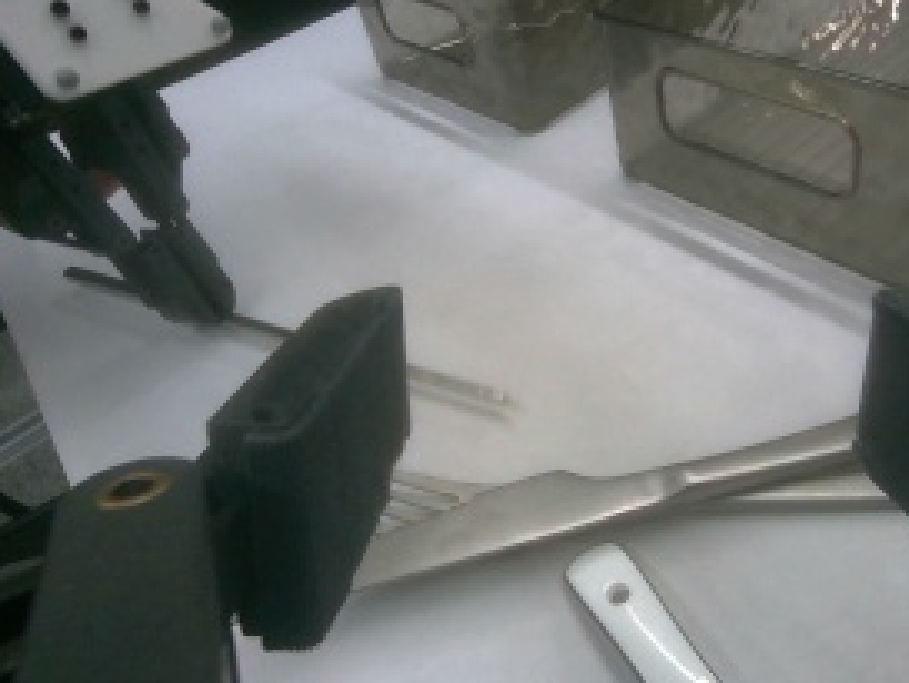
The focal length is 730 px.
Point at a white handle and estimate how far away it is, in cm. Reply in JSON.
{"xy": [610, 588], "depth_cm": 18.1}
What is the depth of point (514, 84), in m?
0.36
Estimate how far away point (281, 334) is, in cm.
29.1
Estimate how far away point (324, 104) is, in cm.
44.5
